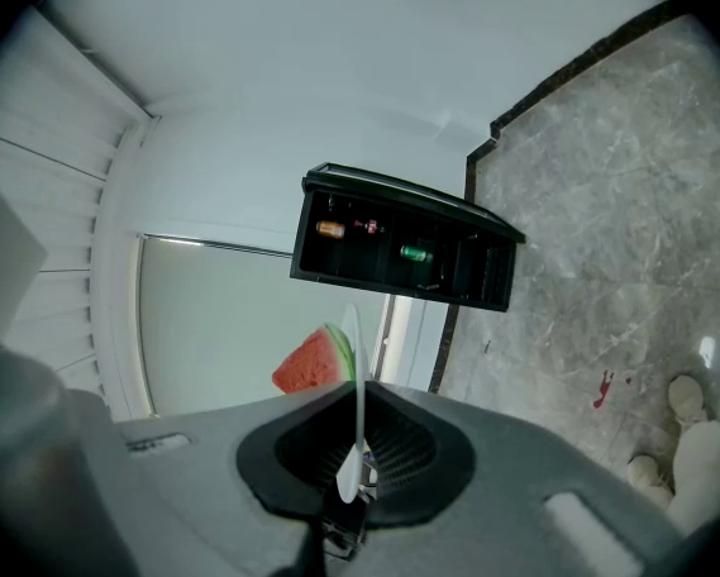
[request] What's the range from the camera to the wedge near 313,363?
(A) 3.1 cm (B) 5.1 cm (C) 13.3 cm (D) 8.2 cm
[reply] C
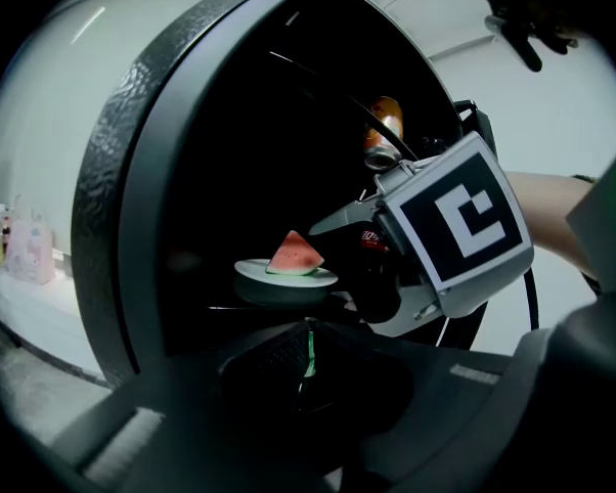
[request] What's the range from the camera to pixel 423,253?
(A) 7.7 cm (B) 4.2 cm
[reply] A
